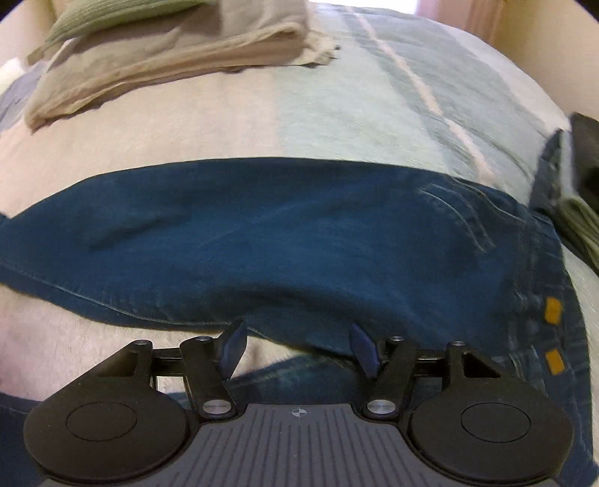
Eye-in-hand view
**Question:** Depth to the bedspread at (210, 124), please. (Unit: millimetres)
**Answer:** 368 millimeters

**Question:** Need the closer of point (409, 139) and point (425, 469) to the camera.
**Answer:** point (425, 469)

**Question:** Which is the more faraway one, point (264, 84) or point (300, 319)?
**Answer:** point (264, 84)

